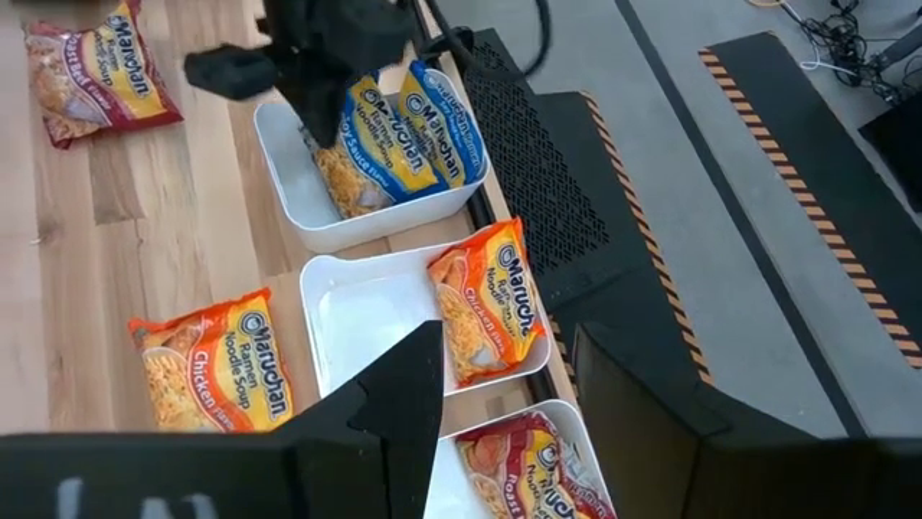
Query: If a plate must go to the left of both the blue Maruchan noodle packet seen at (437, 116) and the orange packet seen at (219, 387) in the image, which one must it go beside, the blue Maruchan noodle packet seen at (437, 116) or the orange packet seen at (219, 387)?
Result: The orange packet.
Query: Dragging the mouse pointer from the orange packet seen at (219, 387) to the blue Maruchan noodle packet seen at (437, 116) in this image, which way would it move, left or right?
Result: Right.
